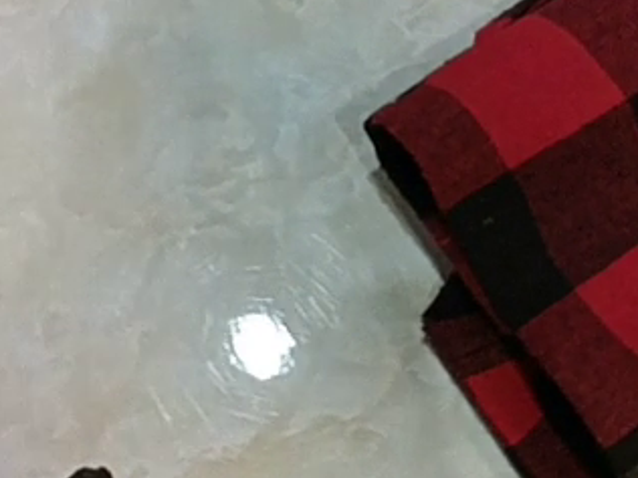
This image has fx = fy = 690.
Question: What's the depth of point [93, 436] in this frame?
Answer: 7.3 in

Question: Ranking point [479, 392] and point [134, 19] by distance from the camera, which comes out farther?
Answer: Point [134, 19]

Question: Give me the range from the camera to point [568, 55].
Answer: 6.7 in

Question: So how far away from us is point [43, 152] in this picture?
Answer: 8.4 in

